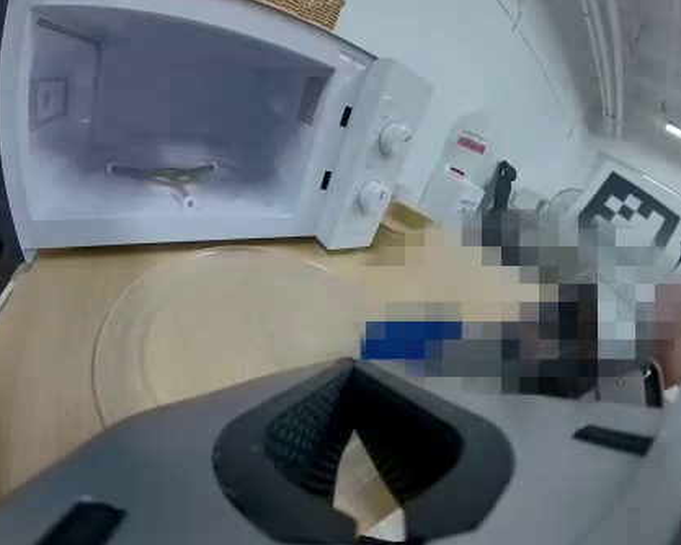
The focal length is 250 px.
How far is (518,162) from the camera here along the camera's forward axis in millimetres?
2022

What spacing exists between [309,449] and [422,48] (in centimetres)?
158.8

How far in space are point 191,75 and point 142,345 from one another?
0.436m

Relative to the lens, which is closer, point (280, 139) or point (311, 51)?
point (311, 51)

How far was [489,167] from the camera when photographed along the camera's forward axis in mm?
1824

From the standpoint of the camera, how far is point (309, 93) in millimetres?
245

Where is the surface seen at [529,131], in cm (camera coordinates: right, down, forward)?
(189.7, -135.8, 182.6)

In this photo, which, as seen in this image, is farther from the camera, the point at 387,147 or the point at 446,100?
the point at 446,100

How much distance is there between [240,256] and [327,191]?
0.438 ft

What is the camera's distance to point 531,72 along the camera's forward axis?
1379 mm

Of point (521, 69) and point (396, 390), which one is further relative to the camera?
point (521, 69)

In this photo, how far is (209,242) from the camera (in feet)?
0.898

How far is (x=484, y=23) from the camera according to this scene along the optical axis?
0.960 meters

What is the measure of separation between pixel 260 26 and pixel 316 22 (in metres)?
0.154

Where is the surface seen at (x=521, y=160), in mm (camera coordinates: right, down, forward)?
(1899, -1122, 2041)

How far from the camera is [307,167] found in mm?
270

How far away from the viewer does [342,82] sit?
21.7 centimetres

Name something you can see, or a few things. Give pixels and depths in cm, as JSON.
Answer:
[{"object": "microwave", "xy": [369, 167], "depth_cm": 27.3}, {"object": "turntable plate", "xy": [206, 320], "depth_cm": 19.8}]
